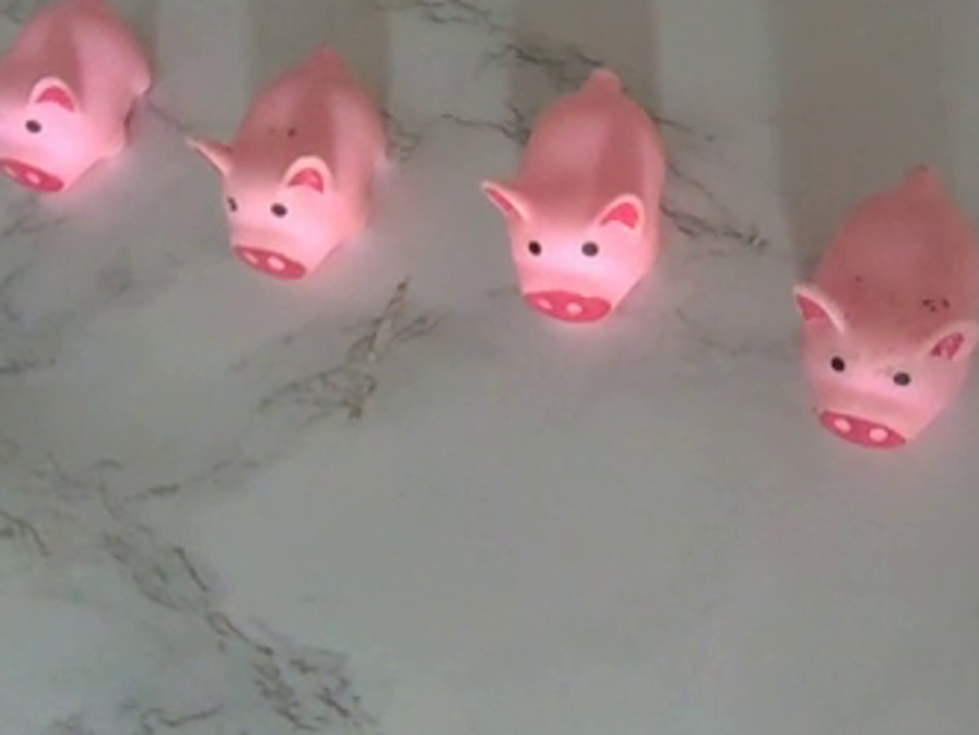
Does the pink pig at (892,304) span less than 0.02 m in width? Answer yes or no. no
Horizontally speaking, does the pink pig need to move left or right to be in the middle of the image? left
